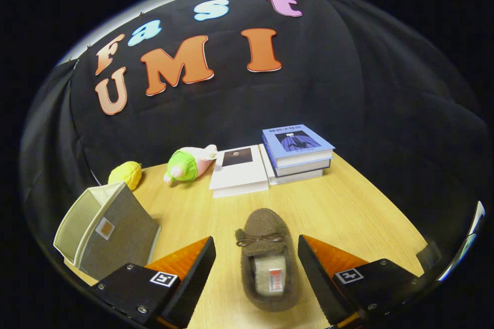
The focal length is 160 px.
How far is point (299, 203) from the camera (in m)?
0.373
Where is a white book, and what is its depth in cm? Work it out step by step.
Position in the image: (239, 176)
Opposite edges: (212, 175), (263, 166)
Span in pixels = √((263 − 212)² + (175 − 166)²) = 52 px
Physical span ≈ 16.0 cm
Depth = focal length × physical span ÷ span in pixels = 160 × 16.0 ÷ 52 = 49.2 cm
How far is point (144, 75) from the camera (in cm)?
52.2
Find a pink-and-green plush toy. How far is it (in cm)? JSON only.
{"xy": [190, 160], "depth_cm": 48.2}
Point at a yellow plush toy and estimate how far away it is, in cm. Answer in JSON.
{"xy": [125, 173], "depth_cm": 50.5}
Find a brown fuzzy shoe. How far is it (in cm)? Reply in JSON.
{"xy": [268, 261], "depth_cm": 19.7}
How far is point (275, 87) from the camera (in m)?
0.659
